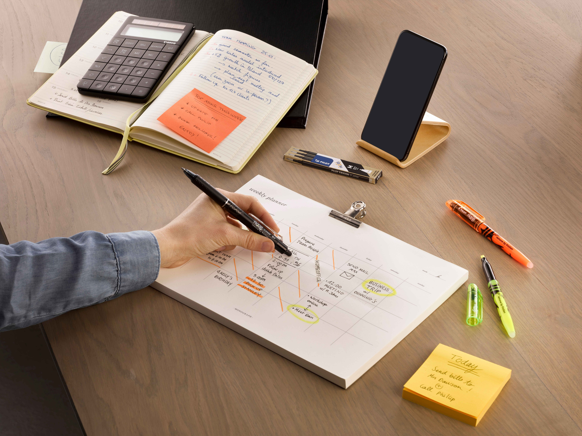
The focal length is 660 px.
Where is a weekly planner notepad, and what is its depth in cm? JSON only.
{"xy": [317, 287], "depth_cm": 67.5}
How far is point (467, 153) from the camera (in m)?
0.832
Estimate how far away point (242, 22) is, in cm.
100.4
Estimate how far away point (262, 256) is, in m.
0.711
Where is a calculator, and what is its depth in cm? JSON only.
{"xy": [135, 59], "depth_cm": 92.7}
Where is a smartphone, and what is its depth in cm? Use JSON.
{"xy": [404, 94], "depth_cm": 80.3}
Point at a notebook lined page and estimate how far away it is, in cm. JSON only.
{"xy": [231, 86], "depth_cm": 89.1}
